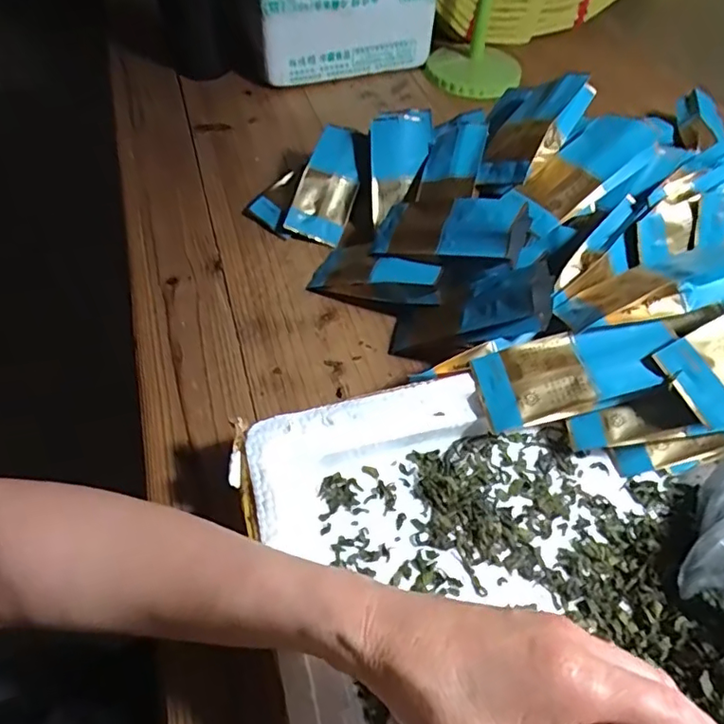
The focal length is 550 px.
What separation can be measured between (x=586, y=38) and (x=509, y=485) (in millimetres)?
785

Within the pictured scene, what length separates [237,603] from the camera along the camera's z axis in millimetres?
247

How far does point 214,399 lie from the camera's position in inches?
17.26

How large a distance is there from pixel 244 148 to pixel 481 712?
694mm

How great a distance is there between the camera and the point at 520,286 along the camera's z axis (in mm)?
393

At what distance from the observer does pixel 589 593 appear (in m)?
0.327

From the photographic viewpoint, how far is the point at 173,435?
407 millimetres

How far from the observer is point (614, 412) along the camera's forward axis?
36.2 cm

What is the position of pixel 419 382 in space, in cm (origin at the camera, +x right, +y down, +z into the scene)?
(3.9, 1.4, 38.1)

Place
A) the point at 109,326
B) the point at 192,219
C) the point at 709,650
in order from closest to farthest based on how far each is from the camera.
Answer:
1. the point at 709,650
2. the point at 109,326
3. the point at 192,219

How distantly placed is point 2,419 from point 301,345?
0.789 ft

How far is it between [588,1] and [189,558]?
92.3cm

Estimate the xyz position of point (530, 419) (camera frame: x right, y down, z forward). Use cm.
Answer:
(10.9, 3.7, 35.8)

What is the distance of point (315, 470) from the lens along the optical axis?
14.23 inches

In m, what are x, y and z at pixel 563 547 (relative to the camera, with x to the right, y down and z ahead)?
(0.125, 0.115, 0.345)

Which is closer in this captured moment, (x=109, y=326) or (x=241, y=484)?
(x=241, y=484)

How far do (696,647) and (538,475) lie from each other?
12.4cm

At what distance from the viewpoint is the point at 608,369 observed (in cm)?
35.4

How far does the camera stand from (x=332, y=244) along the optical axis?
1.787 feet

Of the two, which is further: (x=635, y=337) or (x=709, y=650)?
(x=635, y=337)

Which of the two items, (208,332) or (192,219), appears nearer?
(208,332)

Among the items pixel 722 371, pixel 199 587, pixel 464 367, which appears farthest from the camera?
pixel 464 367

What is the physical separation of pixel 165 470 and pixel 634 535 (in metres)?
0.320
